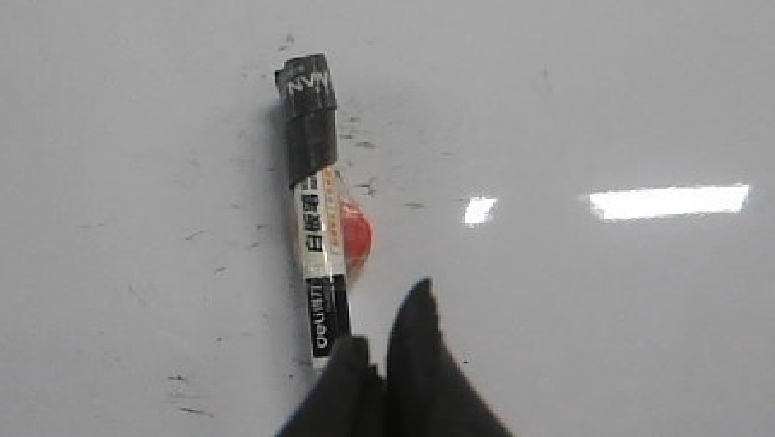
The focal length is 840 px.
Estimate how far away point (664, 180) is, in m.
0.33
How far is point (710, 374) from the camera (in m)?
0.32
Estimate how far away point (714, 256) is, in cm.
32.4
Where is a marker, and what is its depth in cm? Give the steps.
Pixel: (307, 93)
Edges: (295, 215), (340, 209)
Size in the image = √((340 − 295)² + (215 − 209)²) = 45 px
True size ≈ 1.7 cm
Depth = focal length × true size / size in the image = 840 × 1.7 / 45 = 31.7 cm
